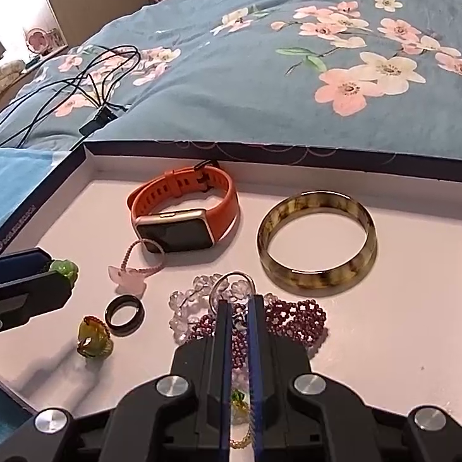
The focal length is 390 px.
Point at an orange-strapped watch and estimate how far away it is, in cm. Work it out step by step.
Pixel: (182, 230)
Edge pixels: (132, 223), (237, 197)
Apparent size = sqrt((237 - 132)^2 + (223 - 197)^2) = 108 px
Actual size: about 6.2 cm
Distance from the camera = focal length * actual size / apparent size = 390 * 6.2 / 108 = 22.4 cm
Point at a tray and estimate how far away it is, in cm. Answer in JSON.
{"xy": [421, 330], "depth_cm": 15.2}
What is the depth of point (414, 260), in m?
0.178
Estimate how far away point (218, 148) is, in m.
0.245
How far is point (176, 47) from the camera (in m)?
0.868
